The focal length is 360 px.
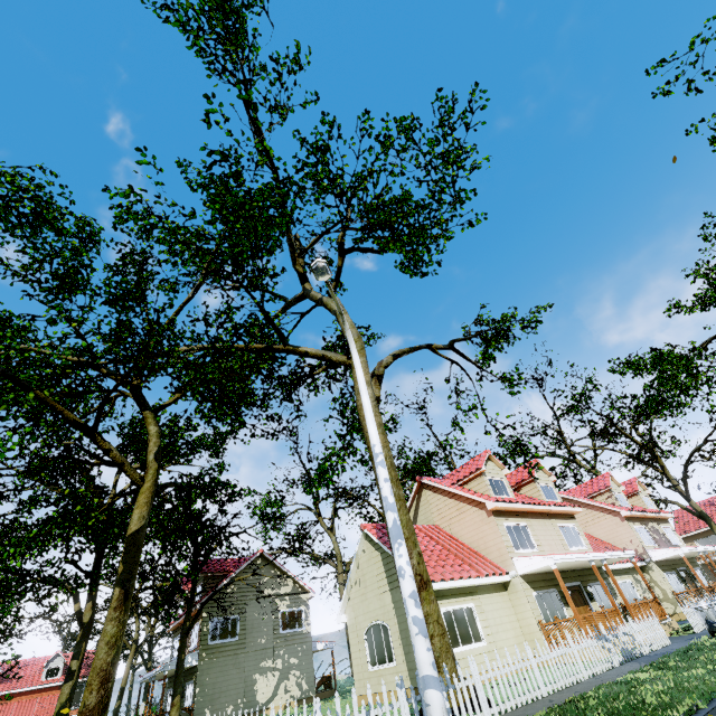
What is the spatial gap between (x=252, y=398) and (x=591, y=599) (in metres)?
19.8

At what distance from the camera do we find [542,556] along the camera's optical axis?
15.7 meters

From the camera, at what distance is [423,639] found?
18.0 ft

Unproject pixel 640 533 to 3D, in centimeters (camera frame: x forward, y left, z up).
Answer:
(2578, -2034, -1261)

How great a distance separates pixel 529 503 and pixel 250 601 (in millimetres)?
18863

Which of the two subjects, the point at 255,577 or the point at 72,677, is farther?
the point at 255,577

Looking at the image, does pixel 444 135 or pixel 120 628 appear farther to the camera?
pixel 444 135

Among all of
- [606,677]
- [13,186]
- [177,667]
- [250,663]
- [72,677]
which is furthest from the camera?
[250,663]

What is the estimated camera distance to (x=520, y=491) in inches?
896

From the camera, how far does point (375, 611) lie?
639 inches

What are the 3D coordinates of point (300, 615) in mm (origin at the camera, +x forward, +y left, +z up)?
(27266, 4388, -19640)

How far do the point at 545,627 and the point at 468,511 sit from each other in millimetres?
5556

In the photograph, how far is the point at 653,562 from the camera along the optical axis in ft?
79.0

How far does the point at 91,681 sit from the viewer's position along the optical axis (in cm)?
993

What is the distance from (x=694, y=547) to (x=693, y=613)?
1136 cm

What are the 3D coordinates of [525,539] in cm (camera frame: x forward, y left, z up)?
(1827, -853, -928)

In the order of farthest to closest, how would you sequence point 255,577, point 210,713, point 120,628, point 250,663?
point 255,577, point 250,663, point 210,713, point 120,628

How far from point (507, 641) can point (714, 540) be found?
2045 inches

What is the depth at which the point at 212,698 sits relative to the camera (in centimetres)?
2178

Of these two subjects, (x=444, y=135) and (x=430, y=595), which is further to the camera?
(x=444, y=135)

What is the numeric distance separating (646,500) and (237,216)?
37.8 m

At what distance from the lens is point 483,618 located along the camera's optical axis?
49.0 feet

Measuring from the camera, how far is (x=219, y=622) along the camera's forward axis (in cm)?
2259
